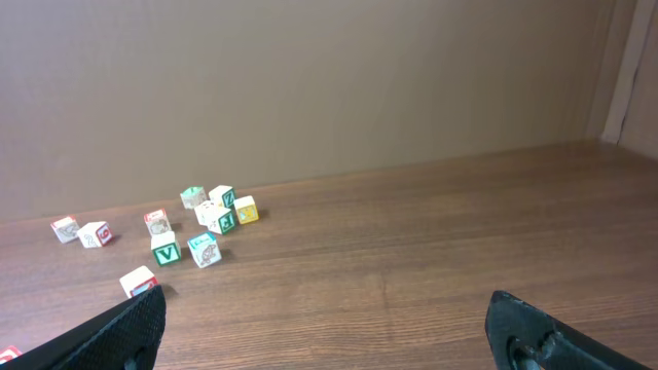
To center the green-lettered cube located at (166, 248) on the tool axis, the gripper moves 8.3 inches to the left and 7.3 inches down.
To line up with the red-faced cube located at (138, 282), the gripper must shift left.
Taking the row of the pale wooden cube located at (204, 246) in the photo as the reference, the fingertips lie below it.
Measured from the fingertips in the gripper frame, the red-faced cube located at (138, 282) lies 8.2 inches to the left, 7.1 inches down and 8.4 inches forward.
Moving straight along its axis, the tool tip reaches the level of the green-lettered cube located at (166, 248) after 11.3 inches.
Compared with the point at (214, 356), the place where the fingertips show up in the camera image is higher.
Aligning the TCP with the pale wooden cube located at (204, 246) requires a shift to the left.
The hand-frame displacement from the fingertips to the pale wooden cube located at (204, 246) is 6.1 inches to the left, 6.8 inches down and 10.8 inches forward.
